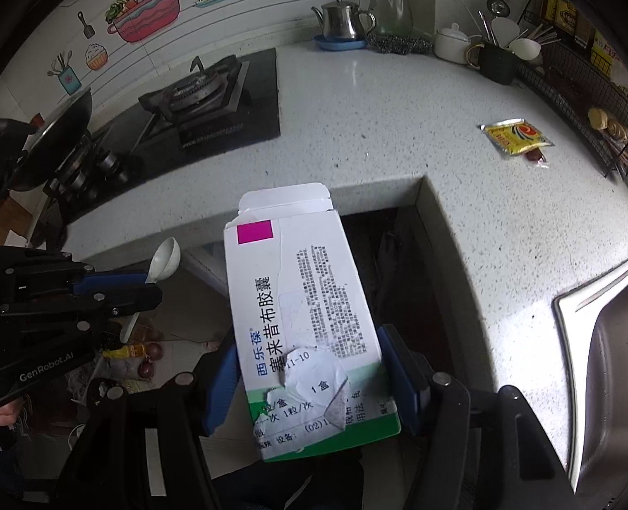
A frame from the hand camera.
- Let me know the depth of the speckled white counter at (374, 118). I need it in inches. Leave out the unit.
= 10.6
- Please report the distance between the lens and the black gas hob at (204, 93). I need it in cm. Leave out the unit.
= 34.5
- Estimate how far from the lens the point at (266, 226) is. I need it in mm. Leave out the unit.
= 113
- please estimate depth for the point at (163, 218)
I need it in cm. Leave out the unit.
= 25.0
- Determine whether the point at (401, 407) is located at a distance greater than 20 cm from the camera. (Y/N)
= N
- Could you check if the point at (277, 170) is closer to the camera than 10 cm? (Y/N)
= N
